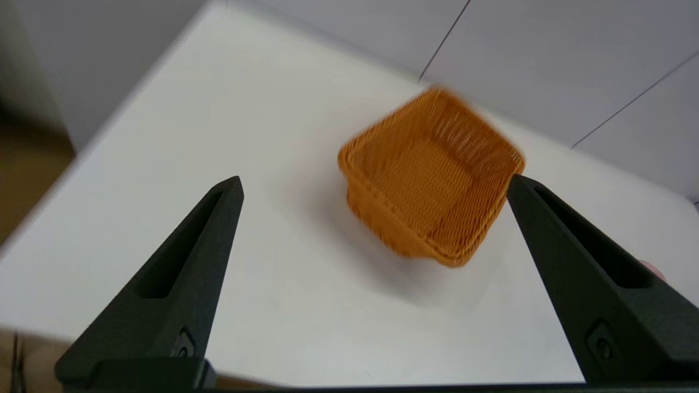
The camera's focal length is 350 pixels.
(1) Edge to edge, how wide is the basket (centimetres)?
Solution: 19.6 cm.
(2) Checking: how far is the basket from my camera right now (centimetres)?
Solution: 55.8 cm.
